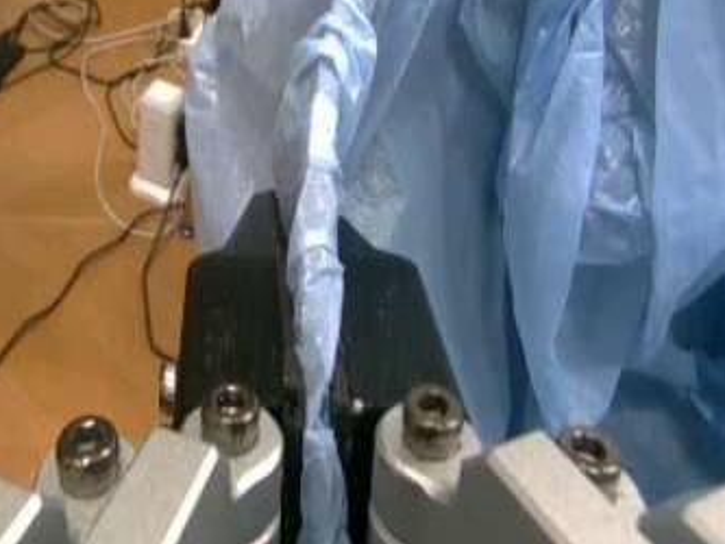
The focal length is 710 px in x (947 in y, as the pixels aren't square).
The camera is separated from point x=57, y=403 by 37.9 in.
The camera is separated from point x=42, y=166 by 50.4 in.
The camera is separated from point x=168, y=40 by 65.9 in.
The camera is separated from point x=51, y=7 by 65.2 in.
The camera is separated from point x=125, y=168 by 52.5 in.
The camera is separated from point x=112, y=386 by 39.7 in.
